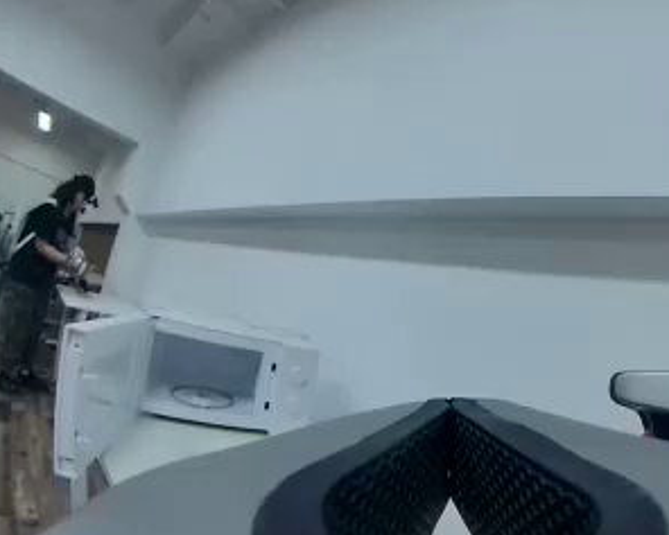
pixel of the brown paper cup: not visible
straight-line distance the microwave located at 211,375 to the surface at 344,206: 27.8 in
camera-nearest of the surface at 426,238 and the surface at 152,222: the surface at 426,238
